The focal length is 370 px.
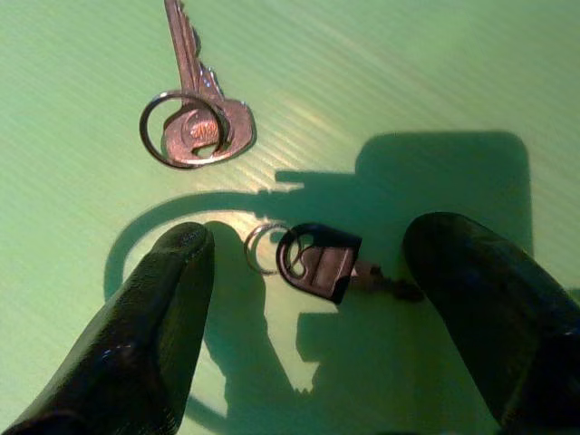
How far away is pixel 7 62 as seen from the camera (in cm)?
12.5

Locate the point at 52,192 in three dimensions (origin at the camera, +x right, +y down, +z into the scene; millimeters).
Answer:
(-80, -8, 122)

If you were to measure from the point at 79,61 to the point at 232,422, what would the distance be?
0.418 ft

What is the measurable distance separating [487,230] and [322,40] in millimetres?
77

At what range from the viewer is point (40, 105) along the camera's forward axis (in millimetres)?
124

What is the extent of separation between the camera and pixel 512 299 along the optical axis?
0.214 ft

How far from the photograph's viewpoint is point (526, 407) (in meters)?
0.063

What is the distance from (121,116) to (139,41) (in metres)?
0.025

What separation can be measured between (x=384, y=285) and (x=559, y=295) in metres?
0.050

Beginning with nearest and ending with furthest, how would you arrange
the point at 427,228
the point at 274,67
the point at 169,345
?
the point at 169,345
the point at 427,228
the point at 274,67

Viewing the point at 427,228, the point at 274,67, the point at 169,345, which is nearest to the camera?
the point at 169,345

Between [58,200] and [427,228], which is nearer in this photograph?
[427,228]

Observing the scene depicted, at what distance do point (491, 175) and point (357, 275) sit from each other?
5.0cm

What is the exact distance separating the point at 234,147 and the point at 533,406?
94 mm

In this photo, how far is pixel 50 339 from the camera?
120 mm

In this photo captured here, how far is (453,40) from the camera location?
0.111 m

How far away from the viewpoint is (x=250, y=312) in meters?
0.114

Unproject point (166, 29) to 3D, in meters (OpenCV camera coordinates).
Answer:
(-0.040, -0.061, 0.119)

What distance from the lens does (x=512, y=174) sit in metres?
0.108

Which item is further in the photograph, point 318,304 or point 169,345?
point 318,304

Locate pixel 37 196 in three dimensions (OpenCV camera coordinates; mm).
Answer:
(-85, -7, 122)

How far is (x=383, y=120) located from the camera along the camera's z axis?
115 millimetres

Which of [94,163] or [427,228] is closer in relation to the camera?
[427,228]
